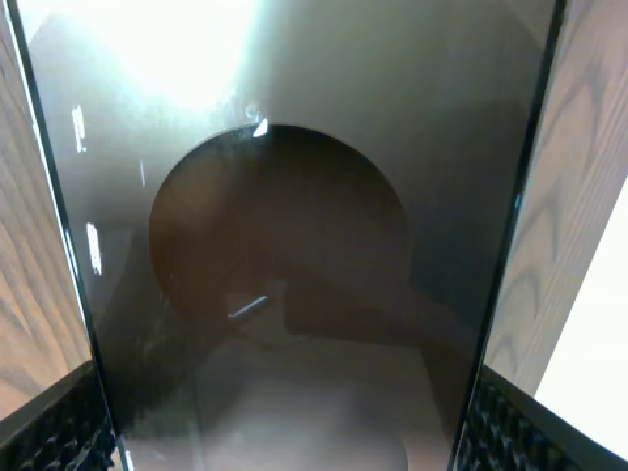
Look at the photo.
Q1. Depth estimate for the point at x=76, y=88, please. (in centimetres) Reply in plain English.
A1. The depth of the point at x=76, y=88 is 6.3 centimeters.

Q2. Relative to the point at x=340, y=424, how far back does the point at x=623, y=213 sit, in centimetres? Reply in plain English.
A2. The extra depth of the point at x=623, y=213 over the point at x=340, y=424 is 36.1 centimeters.

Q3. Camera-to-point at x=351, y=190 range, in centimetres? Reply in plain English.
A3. The distance from the camera to the point at x=351, y=190 is 7.1 centimeters.

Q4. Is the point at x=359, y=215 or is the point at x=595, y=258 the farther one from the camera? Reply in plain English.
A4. Out of the point at x=359, y=215 and the point at x=595, y=258, the one further from the camera is the point at x=595, y=258.

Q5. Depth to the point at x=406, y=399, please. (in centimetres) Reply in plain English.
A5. The distance from the camera to the point at x=406, y=399 comes out to 8.6 centimeters.

